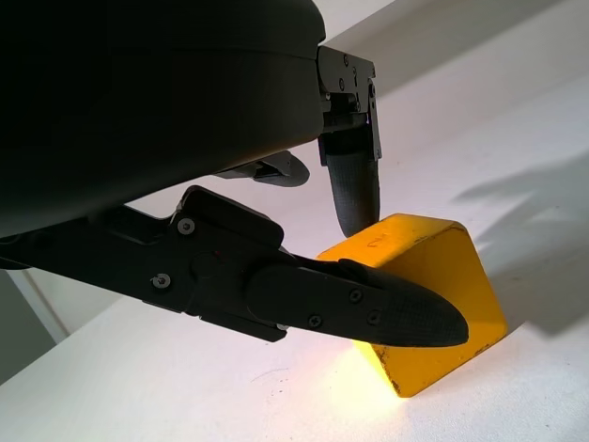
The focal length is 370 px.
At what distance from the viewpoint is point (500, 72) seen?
551 mm

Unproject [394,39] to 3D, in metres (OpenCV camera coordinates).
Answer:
(0.160, -0.290, 0.585)

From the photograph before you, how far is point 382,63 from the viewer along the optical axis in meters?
0.599

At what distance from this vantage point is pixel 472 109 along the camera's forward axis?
0.574 m

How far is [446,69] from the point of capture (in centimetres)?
57.4

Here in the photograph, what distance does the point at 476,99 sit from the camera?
0.569 m

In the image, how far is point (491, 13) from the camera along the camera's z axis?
538mm

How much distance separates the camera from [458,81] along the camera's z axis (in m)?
0.572

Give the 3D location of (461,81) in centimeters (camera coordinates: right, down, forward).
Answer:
(26.1, -21.8, 57.1)

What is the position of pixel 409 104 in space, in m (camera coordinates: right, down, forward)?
(0.188, -0.191, 0.603)

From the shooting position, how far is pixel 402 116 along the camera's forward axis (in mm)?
611

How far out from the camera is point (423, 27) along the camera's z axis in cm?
57.0
